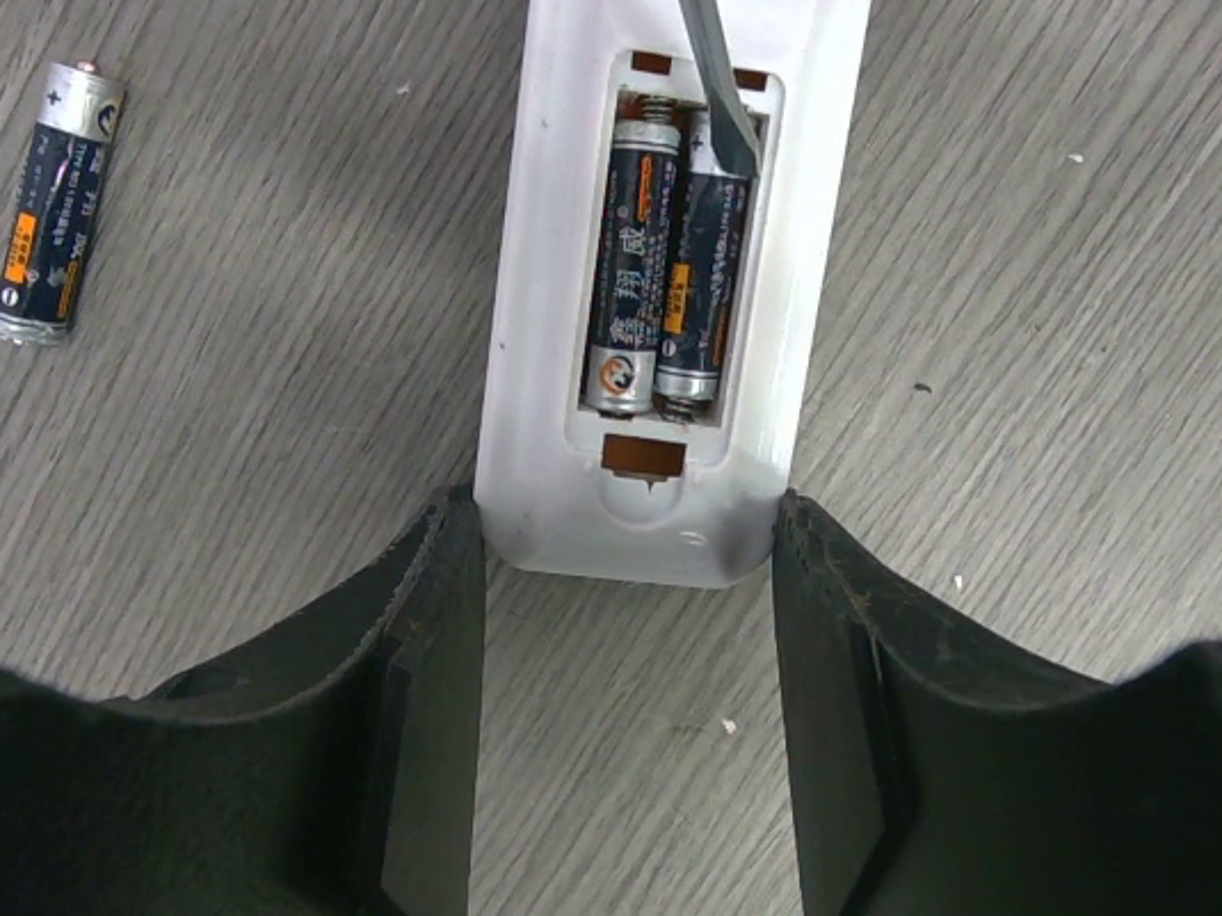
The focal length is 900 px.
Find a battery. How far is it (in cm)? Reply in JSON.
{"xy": [55, 204], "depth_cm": 12.9}
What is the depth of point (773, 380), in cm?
13.5
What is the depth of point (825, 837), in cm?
10.0
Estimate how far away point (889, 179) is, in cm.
14.8
